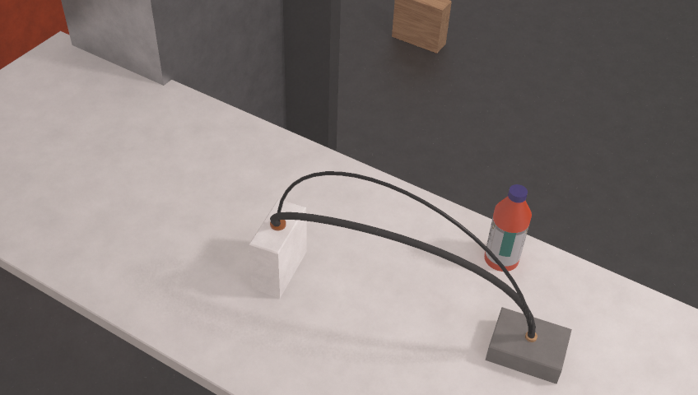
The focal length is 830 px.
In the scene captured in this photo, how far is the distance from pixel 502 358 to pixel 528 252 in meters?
0.256

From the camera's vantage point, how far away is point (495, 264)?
1.455 meters

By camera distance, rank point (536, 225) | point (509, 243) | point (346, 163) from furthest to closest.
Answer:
1. point (536, 225)
2. point (346, 163)
3. point (509, 243)

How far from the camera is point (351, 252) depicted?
1481 mm

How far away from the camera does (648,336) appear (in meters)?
1.372

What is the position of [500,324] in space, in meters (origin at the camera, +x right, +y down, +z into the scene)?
(0.242, 0.203, 1.331)

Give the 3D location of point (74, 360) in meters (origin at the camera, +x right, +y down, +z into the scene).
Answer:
(-0.781, 0.465, 2.366)

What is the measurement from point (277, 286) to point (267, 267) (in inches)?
1.74

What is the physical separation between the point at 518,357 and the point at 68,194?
2.855 ft

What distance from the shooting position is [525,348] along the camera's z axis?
130.0cm

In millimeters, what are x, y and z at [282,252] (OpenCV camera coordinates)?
(-107, 88, 1340)

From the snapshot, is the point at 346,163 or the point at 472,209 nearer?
the point at 346,163

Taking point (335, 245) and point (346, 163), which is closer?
point (335, 245)

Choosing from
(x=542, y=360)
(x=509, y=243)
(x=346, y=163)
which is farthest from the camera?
(x=346, y=163)

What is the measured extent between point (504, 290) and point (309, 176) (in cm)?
33.6

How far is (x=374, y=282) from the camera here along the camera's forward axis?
1.434m

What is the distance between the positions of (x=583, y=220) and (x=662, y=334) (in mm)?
1480

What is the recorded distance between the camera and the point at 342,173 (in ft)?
3.951

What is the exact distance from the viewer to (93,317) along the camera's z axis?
54.27 inches

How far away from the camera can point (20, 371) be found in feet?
7.662

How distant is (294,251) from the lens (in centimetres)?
140.1

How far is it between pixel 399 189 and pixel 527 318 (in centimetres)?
29.4
